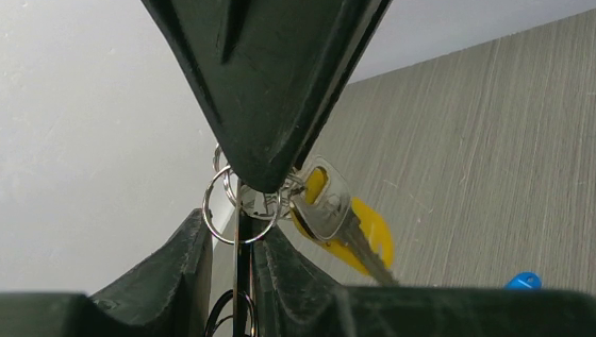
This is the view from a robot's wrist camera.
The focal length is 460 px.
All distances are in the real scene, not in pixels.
Q1. What is the Euclidean distance between the point at [557, 197] and the point at [275, 140]? Use a full sentence.
A1. The distance from the point at [557, 197] to the point at [275, 140] is 43.9 cm.

Q2. Give me the depth of the point at [276, 71]. Use a full sentence.
A2. In this image, the depth of the point at [276, 71] is roughly 8.7 cm.

Q3. So how far away from us is the point at [557, 197] in this picture? Use a full sentence.
A3. From where the picture was taken, the point at [557, 197] is about 46.1 cm away.

Q4. How far is the point at [275, 140] from me, looking through this camera? Use a full sentence.
A4. From where the picture was taken, the point at [275, 140] is about 9.7 cm away.

